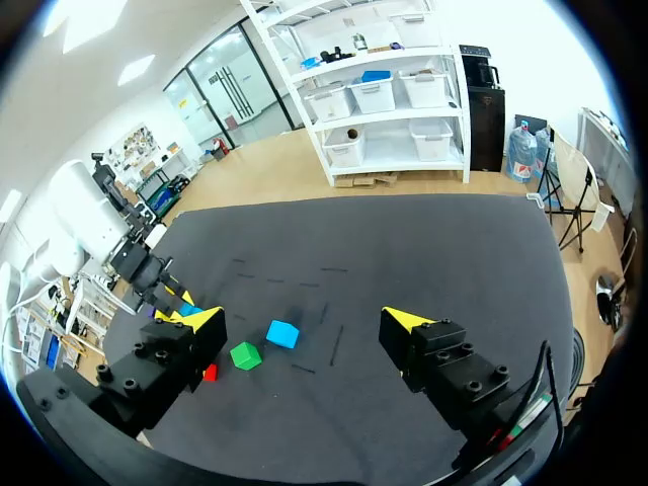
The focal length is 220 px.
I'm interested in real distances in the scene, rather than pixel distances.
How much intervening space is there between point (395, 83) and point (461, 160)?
75.2 centimetres

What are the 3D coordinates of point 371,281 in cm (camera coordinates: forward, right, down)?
(29.9, 8.9, 6.8)

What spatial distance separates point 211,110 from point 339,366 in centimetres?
477.0

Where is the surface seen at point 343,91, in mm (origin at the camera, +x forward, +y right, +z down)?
(1156, 221, -939)

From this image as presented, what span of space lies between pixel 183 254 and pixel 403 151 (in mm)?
1642

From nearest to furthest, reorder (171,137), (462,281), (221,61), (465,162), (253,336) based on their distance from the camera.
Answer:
(462,281) < (253,336) < (465,162) < (221,61) < (171,137)

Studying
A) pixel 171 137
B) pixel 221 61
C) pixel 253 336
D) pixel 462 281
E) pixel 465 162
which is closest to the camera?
pixel 462 281

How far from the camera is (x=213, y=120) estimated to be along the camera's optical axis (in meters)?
3.77

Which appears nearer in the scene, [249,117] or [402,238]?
[402,238]

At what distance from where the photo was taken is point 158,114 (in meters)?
3.40

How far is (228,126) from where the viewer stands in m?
3.79

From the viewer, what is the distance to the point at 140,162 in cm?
336.7

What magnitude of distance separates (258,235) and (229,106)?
162.43 inches

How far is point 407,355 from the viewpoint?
72 mm

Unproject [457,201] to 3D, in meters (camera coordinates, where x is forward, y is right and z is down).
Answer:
(0.325, 0.273, -0.062)

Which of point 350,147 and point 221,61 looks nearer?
point 350,147

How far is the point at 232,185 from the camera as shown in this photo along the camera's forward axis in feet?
8.98

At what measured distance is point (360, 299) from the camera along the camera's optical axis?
28.7cm

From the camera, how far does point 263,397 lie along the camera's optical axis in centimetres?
22.9

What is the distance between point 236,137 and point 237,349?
14.888 feet

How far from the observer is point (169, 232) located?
28.56 inches

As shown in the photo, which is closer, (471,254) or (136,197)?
(471,254)

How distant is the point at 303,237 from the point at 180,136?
5.22 metres
